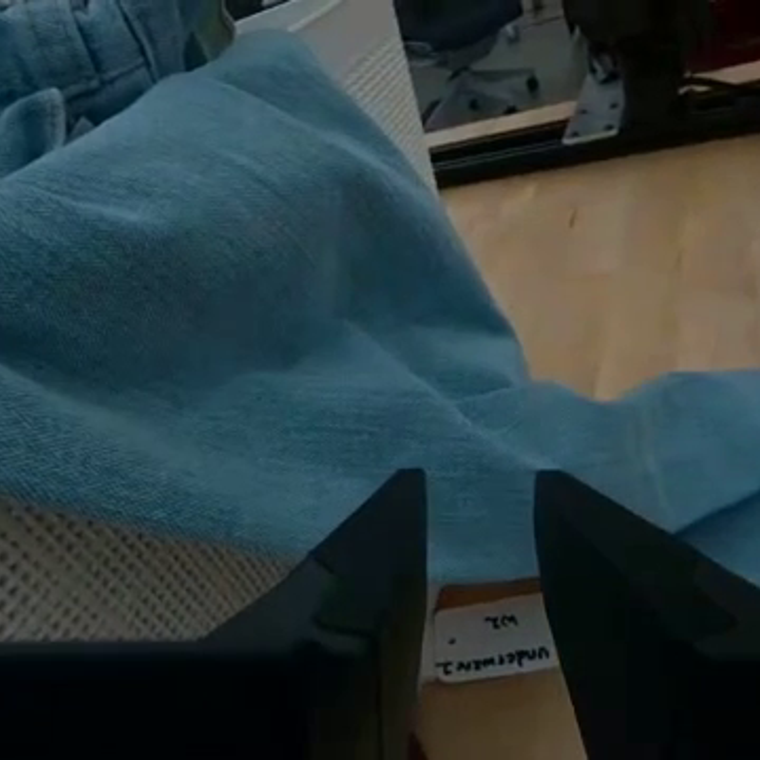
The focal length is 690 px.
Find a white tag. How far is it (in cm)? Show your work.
Location: (490, 636)
Opposite edges: (486, 604), (498, 677)
Apparent size = √((498 − 486)² + (677 − 604)²) = 74 px
True size ≈ 3.1 cm
Depth = focal length × true size ÷ apparent size = 690 × 3.1 ÷ 74 = 28.9 cm
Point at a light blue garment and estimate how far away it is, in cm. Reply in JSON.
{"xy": [119, 305], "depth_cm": 13.5}
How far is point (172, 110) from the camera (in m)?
0.164
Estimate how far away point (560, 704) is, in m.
0.254
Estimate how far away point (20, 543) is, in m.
0.150
